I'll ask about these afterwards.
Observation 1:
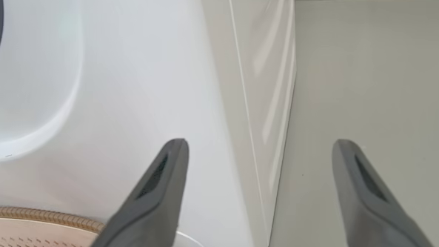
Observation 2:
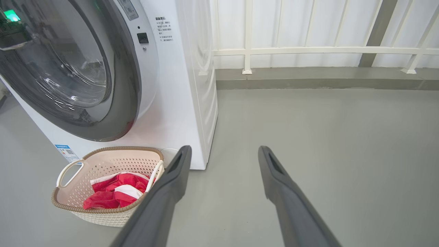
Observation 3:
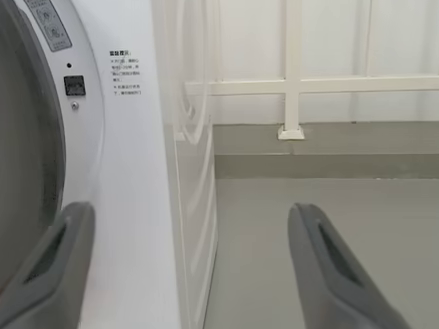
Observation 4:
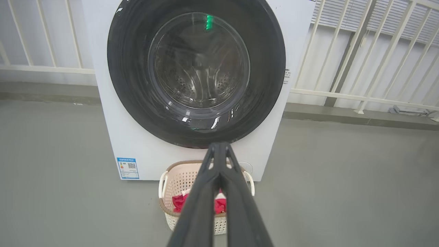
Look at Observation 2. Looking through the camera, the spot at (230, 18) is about 1.033 m away.
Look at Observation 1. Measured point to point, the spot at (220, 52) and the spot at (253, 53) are 0.073 m apart.
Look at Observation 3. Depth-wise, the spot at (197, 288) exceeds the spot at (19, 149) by 0.234 m.
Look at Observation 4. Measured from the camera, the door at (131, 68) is 0.423 m away.
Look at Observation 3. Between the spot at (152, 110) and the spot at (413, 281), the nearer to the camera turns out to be the spot at (152, 110).
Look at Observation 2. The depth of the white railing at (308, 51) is 1.056 m.
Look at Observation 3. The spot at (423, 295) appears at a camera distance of 0.842 m.
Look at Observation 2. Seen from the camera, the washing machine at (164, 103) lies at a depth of 0.431 m.
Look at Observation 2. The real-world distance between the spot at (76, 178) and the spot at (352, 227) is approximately 0.764 m.
